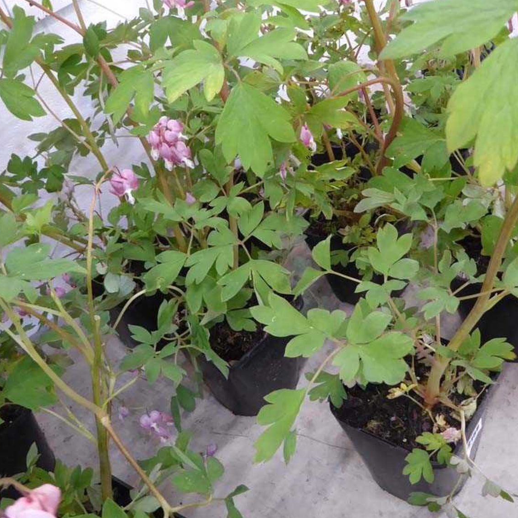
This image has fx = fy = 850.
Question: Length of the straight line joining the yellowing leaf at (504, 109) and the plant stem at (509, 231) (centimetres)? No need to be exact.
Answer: 20 centimetres

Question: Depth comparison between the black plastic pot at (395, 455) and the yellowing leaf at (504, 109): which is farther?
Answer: The black plastic pot

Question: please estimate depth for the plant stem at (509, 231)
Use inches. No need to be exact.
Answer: 26 inches

